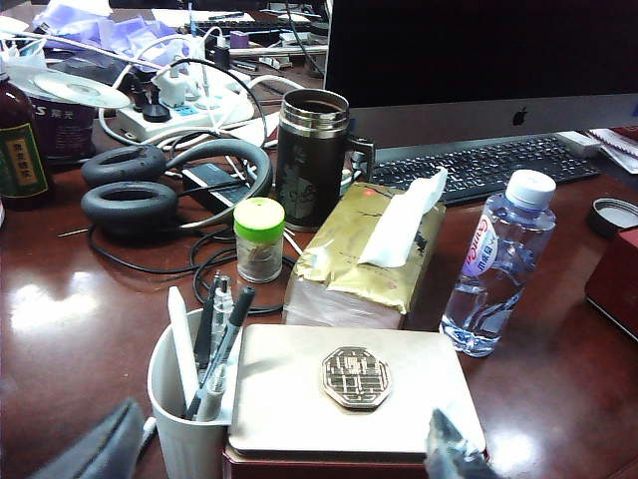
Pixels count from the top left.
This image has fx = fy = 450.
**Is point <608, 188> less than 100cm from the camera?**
yep

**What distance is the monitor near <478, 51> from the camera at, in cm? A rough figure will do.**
Maybe 58cm.

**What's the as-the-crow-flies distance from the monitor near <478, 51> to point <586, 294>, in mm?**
Roughly 326mm.

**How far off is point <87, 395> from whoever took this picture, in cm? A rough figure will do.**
I'd estimate 36cm.

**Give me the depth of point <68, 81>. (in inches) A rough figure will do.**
Approximately 24in.

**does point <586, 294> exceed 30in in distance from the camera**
nope

